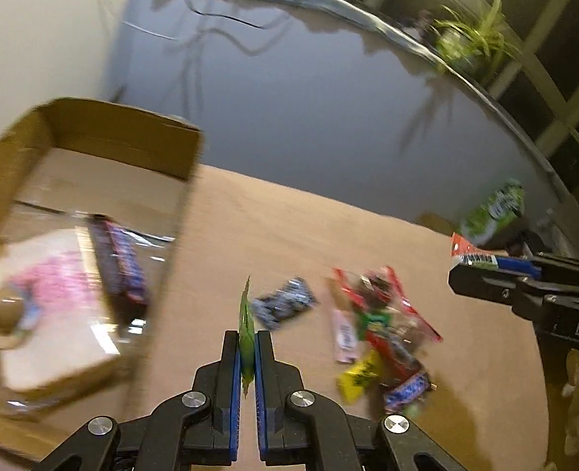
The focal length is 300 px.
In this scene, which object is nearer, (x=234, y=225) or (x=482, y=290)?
(x=482, y=290)

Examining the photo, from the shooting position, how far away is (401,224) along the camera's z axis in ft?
1.288

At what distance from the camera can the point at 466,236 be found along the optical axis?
968mm

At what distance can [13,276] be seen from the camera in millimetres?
129

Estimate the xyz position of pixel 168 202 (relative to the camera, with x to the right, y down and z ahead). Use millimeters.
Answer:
(-107, -31, 255)

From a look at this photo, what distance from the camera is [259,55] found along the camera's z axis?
0.561 meters

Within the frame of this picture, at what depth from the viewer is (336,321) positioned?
0.260 meters

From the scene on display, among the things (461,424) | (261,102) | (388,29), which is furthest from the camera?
(261,102)

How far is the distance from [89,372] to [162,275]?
3.90 inches

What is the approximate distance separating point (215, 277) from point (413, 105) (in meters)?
0.670

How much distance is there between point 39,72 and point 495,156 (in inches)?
42.52

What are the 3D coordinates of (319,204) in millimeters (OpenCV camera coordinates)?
(34, -34, 339)

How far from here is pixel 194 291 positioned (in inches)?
8.72

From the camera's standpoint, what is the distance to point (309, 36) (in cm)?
53.0

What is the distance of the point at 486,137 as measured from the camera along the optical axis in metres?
0.721

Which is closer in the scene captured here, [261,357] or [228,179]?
[261,357]

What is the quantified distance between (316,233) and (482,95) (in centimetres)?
69.7

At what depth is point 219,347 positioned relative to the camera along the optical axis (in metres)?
0.205

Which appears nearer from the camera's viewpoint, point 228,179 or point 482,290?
point 482,290

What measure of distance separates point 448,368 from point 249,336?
11.33 inches

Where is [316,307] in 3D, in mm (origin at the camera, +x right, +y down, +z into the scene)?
(25, 62, 261)

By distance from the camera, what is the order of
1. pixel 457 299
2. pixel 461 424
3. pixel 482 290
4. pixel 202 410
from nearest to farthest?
pixel 202 410, pixel 482 290, pixel 461 424, pixel 457 299

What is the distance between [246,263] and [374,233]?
171mm
